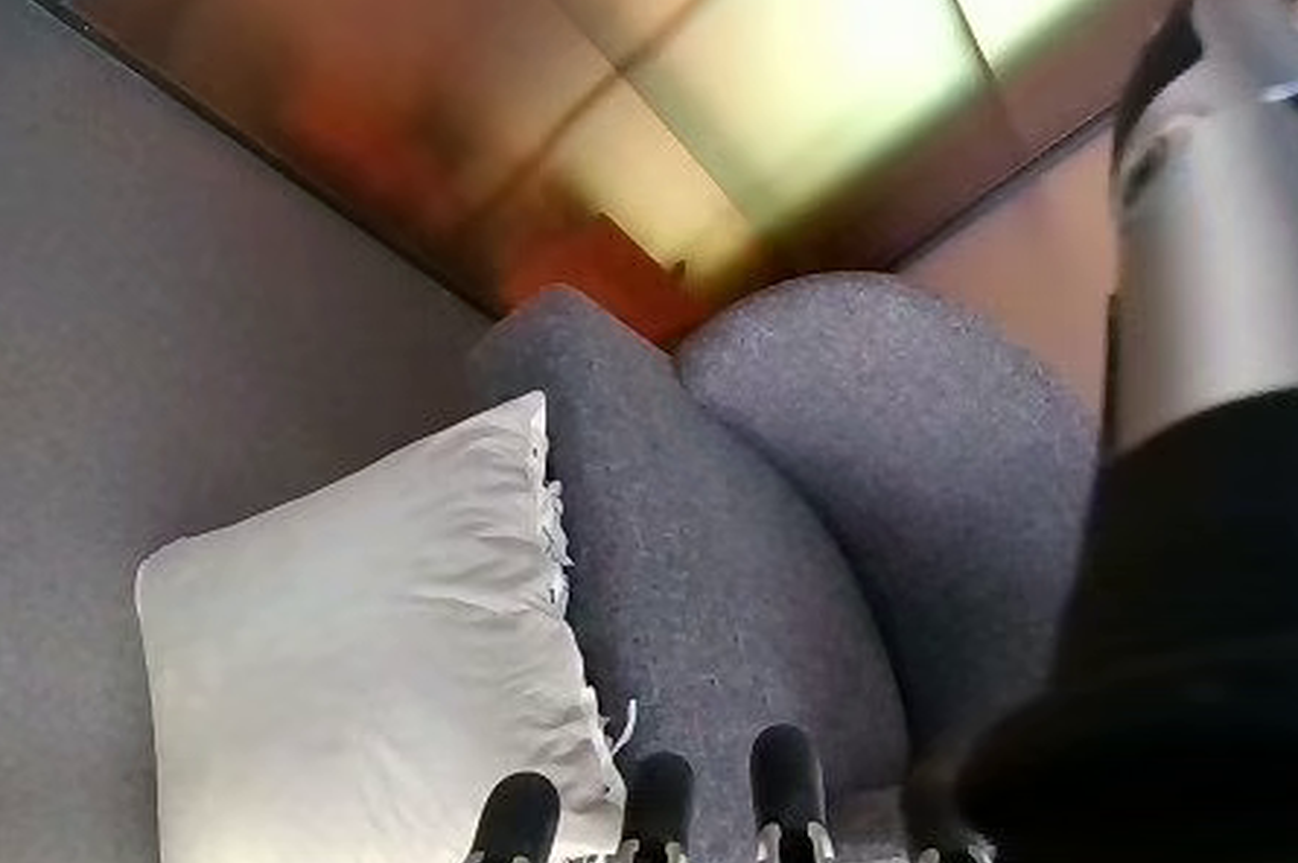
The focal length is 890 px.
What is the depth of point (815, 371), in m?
1.10
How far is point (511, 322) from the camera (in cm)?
93.1
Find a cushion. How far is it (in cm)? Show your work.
Location: (360, 651)
Edges: (158, 803), (569, 630)
Size in the image = √((569 − 158)² + (803 − 630)²) = 446 px
True size ≈ 34.6 cm
Distance from the camera = focal length × true size / size in the image = 890 × 34.6 / 446 = 69.0 cm
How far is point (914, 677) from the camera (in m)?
1.21
